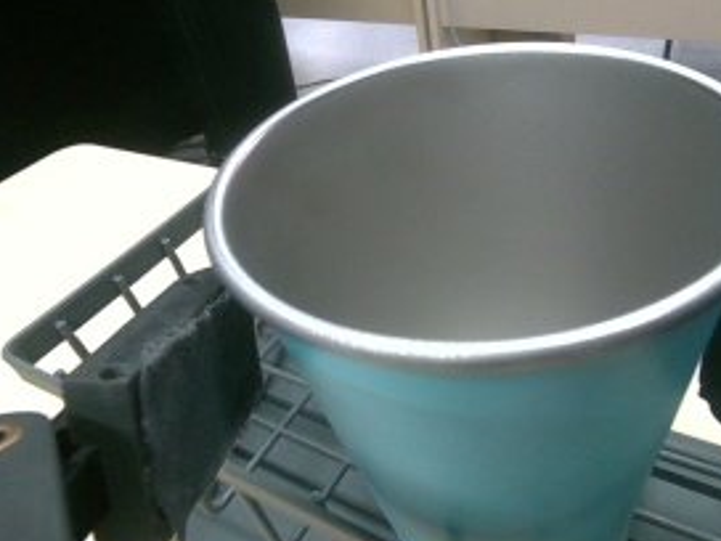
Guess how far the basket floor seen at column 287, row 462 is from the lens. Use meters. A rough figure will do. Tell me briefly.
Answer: It's 0.21 meters away.
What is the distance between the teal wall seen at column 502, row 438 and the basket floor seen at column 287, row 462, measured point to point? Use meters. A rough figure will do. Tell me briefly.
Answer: Best guess: 0.17 meters.
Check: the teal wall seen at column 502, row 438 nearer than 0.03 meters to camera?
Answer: no
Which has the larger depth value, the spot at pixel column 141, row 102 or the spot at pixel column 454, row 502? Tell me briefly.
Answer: The spot at pixel column 141, row 102 is deeper.
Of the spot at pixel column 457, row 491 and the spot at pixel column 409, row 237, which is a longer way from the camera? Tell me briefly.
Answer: The spot at pixel column 409, row 237 is the farther one.
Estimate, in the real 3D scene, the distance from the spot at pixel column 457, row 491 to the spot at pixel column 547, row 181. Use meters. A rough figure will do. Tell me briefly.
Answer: I get 0.06 meters.
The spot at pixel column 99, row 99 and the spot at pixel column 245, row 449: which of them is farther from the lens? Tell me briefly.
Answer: The spot at pixel column 99, row 99 is deeper.
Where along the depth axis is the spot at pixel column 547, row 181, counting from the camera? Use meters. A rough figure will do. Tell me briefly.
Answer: It's roughly 0.10 meters from the lens.
